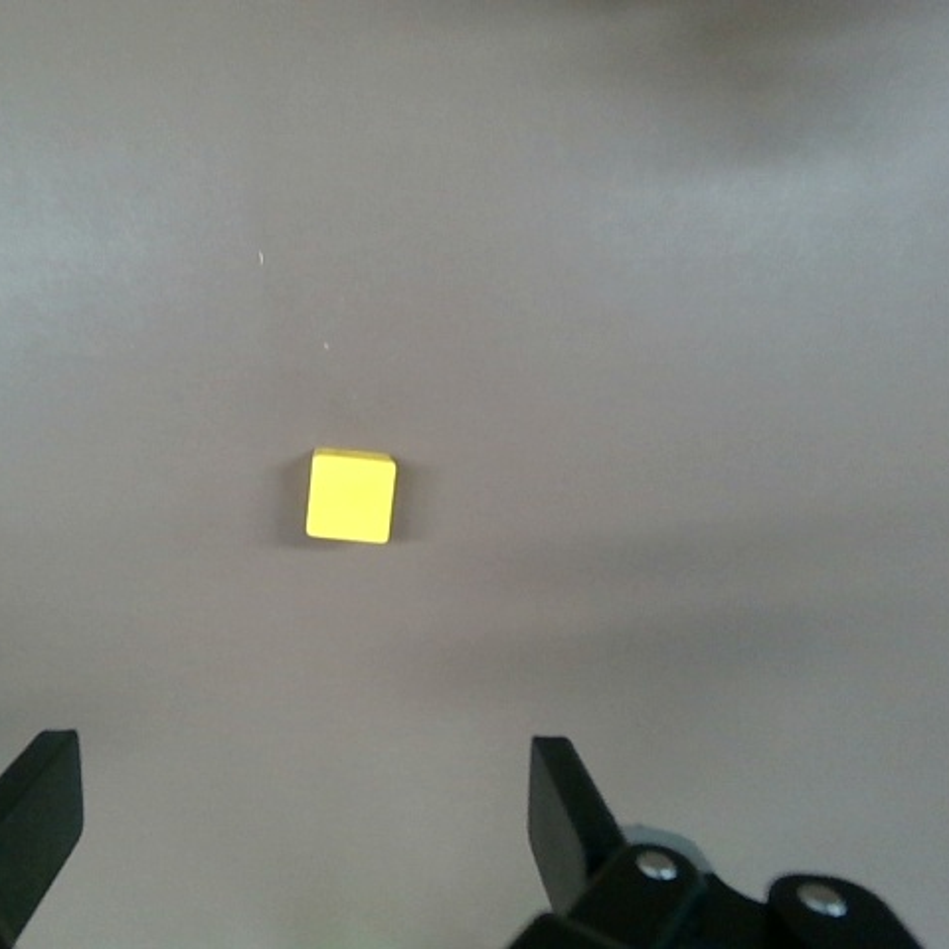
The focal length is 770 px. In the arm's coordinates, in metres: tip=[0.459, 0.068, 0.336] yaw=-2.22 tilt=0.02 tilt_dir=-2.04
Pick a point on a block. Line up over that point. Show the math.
Block: at (350, 483)
Going straight down, the gripper lands at: (328, 522)
Offset right in the picture ≈ 0.014 m
Offset up in the picture ≈ 0.023 m
Picture right, in the arm's axes = (cos(yaw), sin(yaw)) = (cos(-2.22), sin(-2.22)) = (-0.605, -0.797)
Picture up, in the arm's axes = (-sin(yaw), cos(yaw)) = (0.797, -0.605)
Move = offset right * picture right + offset up * picture up = 0.014 * (-0.605, -0.797) + 0.023 * (0.797, -0.605) = (0.010, -0.025) m
Goal = tip + move = (0.459, 0.068) + (0.010, -0.025) = (0.469, 0.043) m
Length of the move = sqrt(0.010^2 + (-0.025)^2) = 0.027 m
Lined up already (within 0.02 m)? 0.027 >= 0.02, so no
